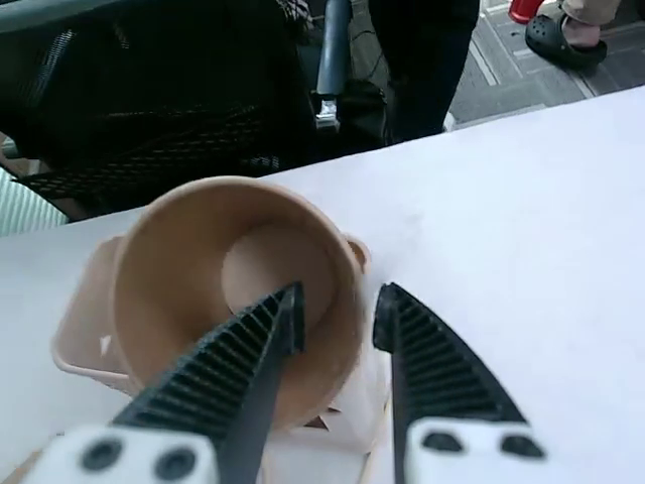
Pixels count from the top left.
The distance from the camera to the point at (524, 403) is 13 inches.
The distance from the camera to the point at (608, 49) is 57 inches.
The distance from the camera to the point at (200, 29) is 19 inches.
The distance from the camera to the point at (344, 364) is 6 inches.
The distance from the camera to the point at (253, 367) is 4 inches.
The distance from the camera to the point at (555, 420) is 12 inches.
